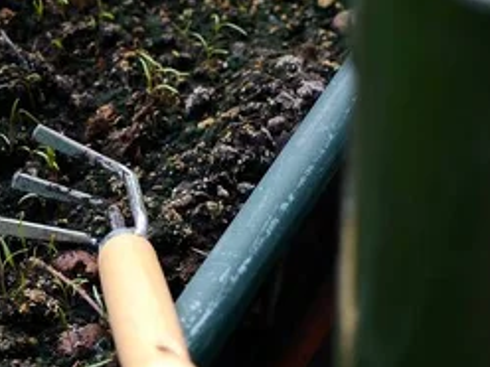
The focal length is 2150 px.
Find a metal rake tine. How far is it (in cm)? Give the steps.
Position in the image: (103, 162)
Edge pixels: (38, 125), (147, 210)
Size in the image = sqrt((147 - 38)^2 + (210 - 125)^2) = 138 px
Actual size: about 6.2 cm
Depth = focal length * actual size / size in the image = 2150 * 6.2 / 138 = 96.6 cm
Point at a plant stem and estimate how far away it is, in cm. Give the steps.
Position in the image: (70, 285)
Edge pixels: (30, 257), (105, 314)
Size in the image = sqrt((105 - 30)^2 + (314 - 257)^2) = 94 px
Actual size: about 4.1 cm
Depth = focal length * actual size / size in the image = 2150 * 4.1 / 94 = 93.8 cm
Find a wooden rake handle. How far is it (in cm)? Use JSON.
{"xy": [149, 340], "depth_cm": 79.8}
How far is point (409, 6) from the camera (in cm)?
60.1
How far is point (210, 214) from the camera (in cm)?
93.9
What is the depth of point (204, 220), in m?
0.941
